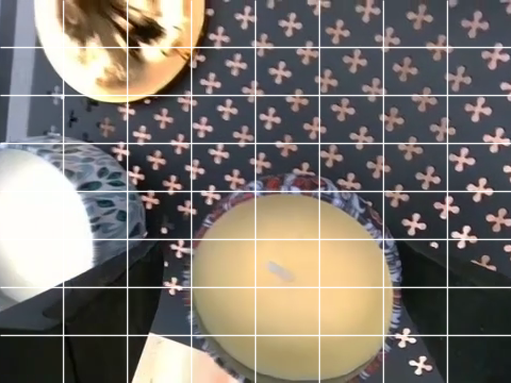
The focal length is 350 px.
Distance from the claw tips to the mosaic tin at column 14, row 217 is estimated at 8.9 cm.
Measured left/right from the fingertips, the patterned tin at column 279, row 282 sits 0.2 cm left.
